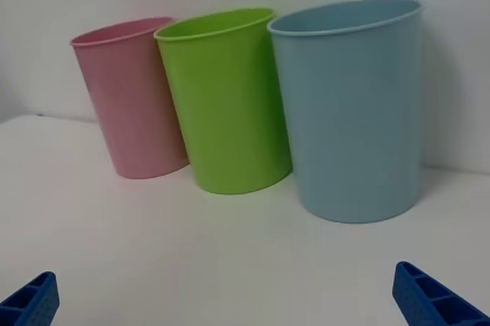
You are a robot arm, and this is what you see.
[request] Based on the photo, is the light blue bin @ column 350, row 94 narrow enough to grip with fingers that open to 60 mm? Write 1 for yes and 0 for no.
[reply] 0
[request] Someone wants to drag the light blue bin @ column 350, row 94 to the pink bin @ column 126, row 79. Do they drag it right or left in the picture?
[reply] left
